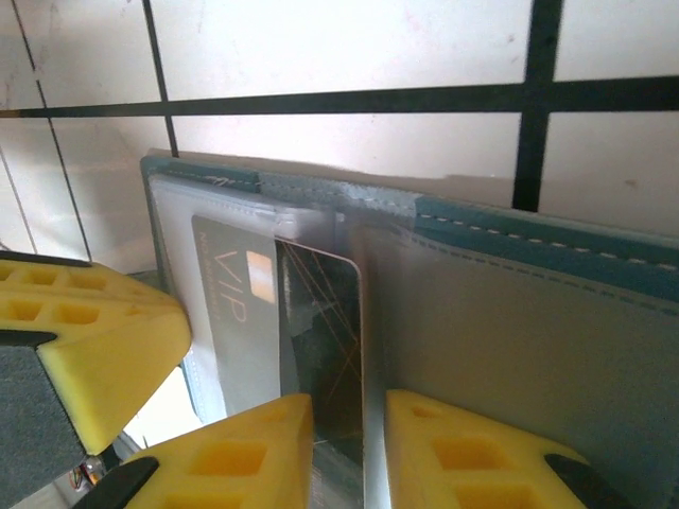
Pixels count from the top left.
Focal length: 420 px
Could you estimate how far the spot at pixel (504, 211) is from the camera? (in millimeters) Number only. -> 64
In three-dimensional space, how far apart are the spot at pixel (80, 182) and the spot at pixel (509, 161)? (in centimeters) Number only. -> 18.3
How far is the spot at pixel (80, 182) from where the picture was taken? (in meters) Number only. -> 0.181
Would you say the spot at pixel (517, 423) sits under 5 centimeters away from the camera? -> No.
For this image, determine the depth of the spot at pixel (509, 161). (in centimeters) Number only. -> 6.3
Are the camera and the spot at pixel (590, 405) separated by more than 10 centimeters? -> No.
